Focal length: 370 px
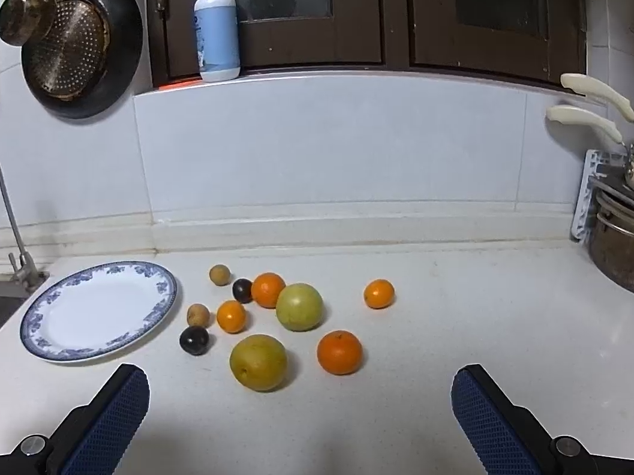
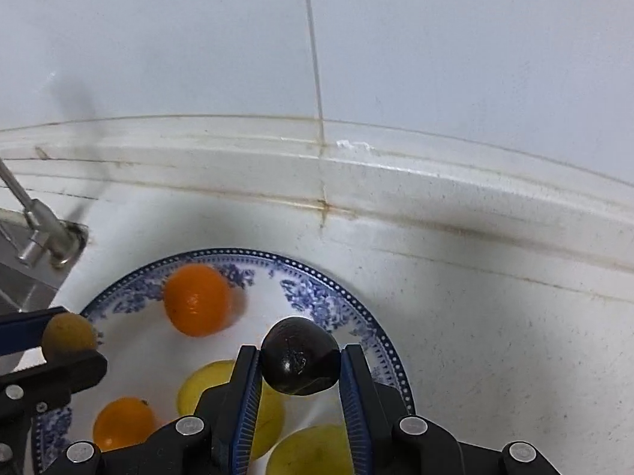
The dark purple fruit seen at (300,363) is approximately 2.5 cm in width.
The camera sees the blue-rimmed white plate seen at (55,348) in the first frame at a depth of 33.7 cm.
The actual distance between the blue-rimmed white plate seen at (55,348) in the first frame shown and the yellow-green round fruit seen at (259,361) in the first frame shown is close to 24.5 cm.
